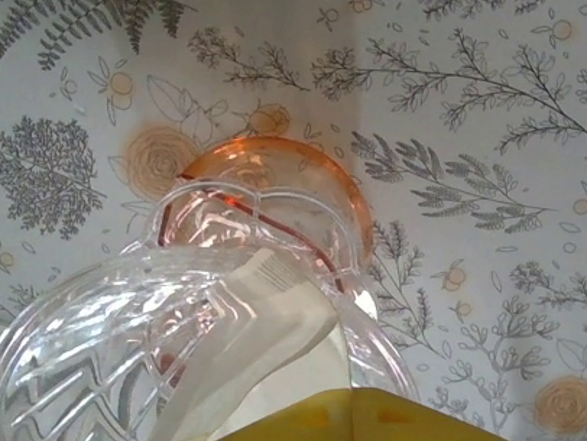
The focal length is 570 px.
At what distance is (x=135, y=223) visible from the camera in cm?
29.8

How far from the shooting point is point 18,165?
0.292 m

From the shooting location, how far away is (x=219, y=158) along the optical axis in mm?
283

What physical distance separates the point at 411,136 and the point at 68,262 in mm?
189

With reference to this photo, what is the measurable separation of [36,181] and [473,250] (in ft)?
0.740

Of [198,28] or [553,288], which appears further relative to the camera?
[553,288]

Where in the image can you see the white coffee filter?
(256,323)

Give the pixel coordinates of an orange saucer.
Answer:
[289, 180]

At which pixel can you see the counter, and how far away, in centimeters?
(557,71), 25.8 centimeters

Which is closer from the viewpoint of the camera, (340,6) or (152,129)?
(340,6)

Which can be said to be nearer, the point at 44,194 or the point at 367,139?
the point at 367,139

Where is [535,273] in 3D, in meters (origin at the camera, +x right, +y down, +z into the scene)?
(0.129, 0.029, 0.292)

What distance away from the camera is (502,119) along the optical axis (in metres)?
0.267

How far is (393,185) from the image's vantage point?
28.2cm

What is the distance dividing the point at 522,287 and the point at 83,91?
0.245 meters

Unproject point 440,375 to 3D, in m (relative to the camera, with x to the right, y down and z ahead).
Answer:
(0.083, 0.087, 0.315)

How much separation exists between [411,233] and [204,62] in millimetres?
133

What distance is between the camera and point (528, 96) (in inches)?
10.34

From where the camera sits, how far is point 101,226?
11.79 inches

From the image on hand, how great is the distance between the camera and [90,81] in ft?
0.906

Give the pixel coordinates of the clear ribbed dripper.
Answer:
(81, 382)
